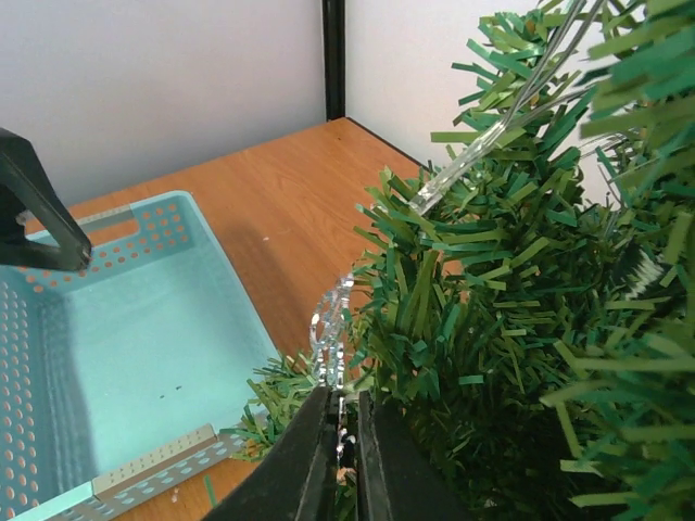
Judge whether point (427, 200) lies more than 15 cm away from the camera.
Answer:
no
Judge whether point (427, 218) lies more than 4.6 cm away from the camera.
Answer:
yes
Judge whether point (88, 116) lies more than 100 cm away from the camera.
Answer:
no
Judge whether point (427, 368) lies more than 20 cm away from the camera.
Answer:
no
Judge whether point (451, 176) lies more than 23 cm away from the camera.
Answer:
no
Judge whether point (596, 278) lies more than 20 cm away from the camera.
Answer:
no
